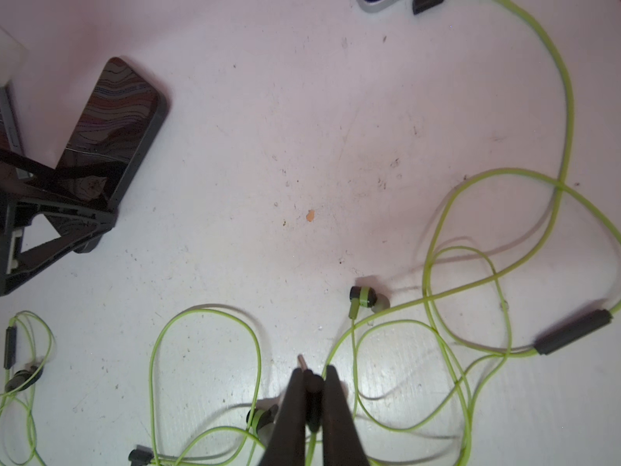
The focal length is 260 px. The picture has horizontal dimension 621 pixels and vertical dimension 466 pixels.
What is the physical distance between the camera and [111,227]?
0.747ft

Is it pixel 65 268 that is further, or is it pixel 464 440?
pixel 65 268

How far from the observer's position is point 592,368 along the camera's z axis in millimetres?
139

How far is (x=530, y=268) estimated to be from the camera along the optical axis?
0.481 ft

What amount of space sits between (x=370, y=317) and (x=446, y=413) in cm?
7.0

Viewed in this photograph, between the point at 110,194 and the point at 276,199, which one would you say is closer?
the point at 276,199

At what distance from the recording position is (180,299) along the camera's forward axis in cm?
21.1

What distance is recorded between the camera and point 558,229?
0.143 meters

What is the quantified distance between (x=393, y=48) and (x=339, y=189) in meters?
0.091

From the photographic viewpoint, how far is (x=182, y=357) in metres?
0.210

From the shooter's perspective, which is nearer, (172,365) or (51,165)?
(172,365)

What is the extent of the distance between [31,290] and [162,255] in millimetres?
157

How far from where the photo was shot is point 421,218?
0.163m

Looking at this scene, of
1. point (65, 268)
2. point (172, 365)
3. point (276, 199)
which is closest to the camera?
point (276, 199)

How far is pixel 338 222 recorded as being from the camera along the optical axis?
17.7 cm

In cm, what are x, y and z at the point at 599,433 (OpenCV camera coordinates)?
(15.7, 10.2, 13.8)

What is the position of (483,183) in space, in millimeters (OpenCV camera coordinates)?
(104, -27, 153)

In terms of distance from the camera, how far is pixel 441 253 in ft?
0.523

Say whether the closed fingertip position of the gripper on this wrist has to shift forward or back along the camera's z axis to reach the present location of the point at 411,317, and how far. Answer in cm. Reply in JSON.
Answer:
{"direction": "forward", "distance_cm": 6.9}

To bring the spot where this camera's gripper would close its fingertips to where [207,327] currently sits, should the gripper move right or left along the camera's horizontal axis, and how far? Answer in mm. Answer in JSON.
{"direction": "left", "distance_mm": 82}

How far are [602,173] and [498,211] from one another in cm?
5.3

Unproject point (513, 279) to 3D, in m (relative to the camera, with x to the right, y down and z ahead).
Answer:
(0.119, 0.026, 0.149)

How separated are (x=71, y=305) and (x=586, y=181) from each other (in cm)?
39.4

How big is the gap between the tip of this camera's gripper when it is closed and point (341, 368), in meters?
0.090

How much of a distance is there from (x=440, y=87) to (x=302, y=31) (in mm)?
102

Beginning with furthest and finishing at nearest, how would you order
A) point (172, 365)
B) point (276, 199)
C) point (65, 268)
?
point (65, 268), point (172, 365), point (276, 199)

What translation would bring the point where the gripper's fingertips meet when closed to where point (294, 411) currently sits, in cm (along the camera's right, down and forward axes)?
(-0.8, -0.4, -2.2)
